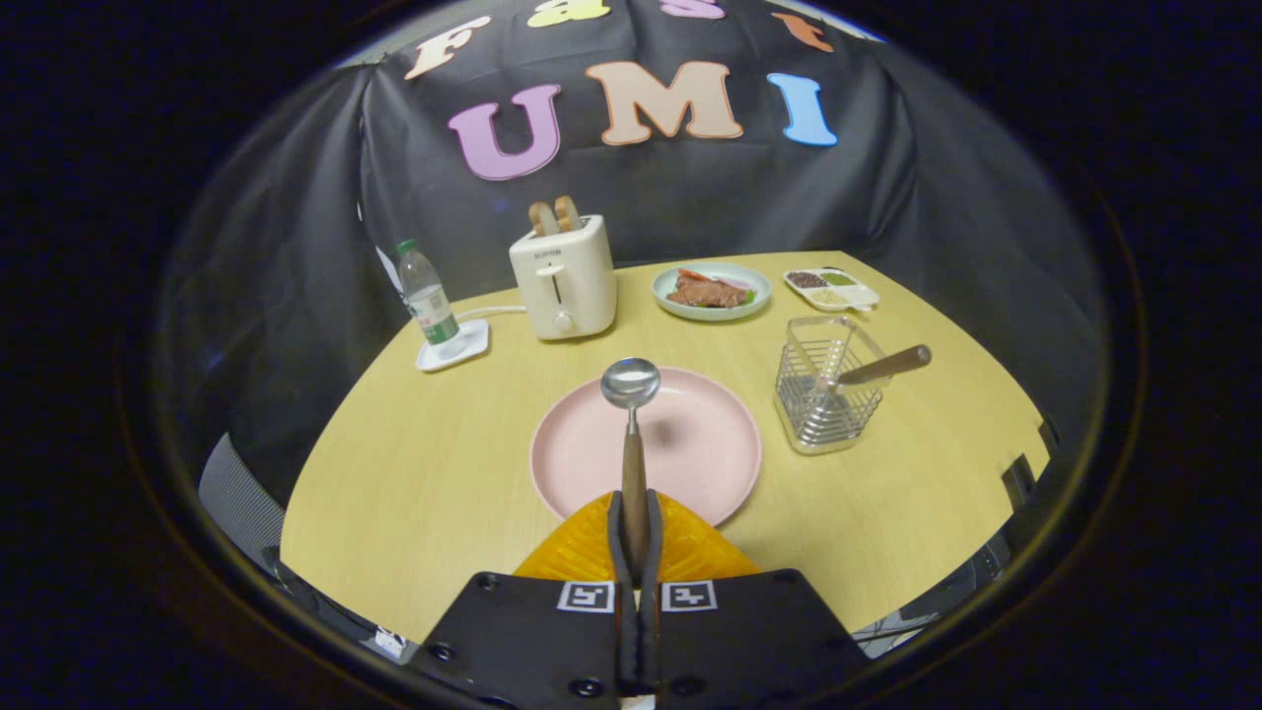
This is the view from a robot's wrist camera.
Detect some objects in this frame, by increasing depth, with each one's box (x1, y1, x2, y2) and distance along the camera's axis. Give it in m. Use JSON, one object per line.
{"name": "wire utensil basket", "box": [776, 316, 889, 454], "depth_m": 0.241}
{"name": "pink plate", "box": [529, 368, 762, 525], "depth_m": 0.291}
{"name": "white toaster", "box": [509, 215, 617, 340], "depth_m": 0.417}
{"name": "plastic bottle", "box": [396, 240, 461, 358], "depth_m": 0.424}
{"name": "white divided tray", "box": [784, 267, 879, 312], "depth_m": 0.485}
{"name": "cooked meat", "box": [666, 274, 747, 308], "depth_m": 0.510}
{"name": "light blue plate", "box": [652, 262, 771, 321], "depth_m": 0.582}

